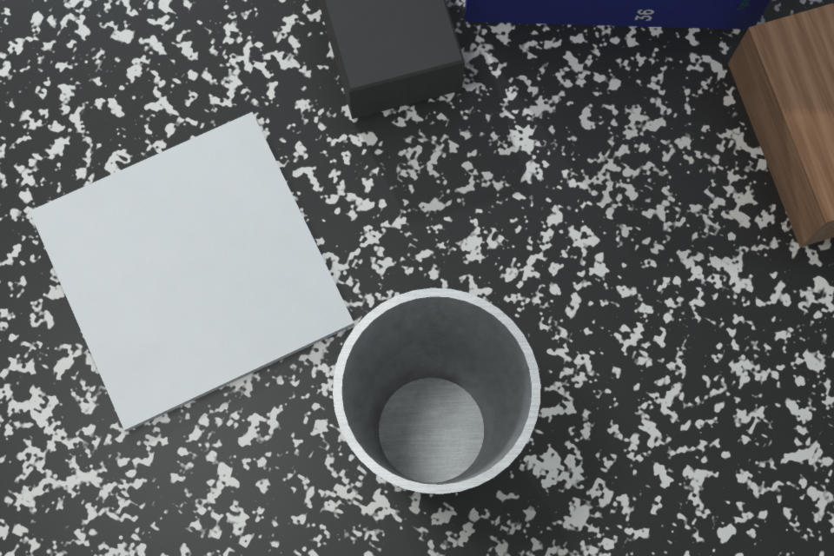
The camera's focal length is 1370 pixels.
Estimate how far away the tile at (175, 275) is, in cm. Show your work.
Physical size ≈ 10.3 cm
Opposite edges: (77, 321), (302, 216)
Apparent size = sqrt((302 - 77)^2 + (321 - 216)^2) = 248 px
Depth = focal length * physical size / apparent size = 1370 * 10.3 / 248 = 56.9 cm
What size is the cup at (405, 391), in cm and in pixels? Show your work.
Physical size ≈ 6.9 cm
Opposite edges: (333, 391), (539, 391)
Apparent size = 539 - 333 = 206 px
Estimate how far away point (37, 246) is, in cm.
58.0
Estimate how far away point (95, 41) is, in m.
0.60
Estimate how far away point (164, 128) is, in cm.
59.3
